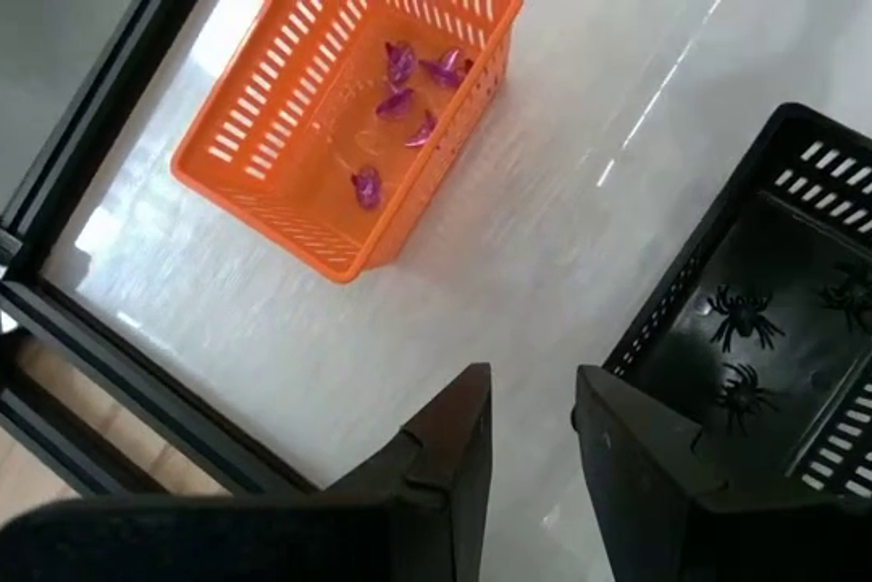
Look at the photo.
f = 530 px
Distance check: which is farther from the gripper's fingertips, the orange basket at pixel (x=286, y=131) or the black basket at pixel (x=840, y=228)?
The orange basket
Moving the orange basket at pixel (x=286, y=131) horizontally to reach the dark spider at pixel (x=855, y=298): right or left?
Right
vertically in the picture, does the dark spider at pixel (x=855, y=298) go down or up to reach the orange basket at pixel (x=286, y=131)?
Up
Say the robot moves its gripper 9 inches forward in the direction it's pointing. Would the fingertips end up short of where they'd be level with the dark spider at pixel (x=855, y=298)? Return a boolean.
False
